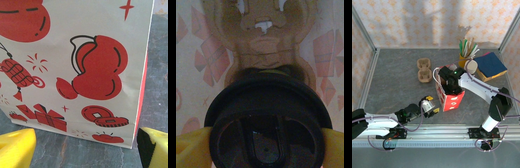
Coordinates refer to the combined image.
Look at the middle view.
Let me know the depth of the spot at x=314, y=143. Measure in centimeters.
7.8 cm
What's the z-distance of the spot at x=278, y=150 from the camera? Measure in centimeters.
8.9 cm
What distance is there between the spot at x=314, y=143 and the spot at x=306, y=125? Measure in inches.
0.6 in
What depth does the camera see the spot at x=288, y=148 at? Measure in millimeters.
85 mm
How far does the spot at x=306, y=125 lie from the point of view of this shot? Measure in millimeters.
73 mm
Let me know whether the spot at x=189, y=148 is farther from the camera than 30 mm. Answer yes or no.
Yes
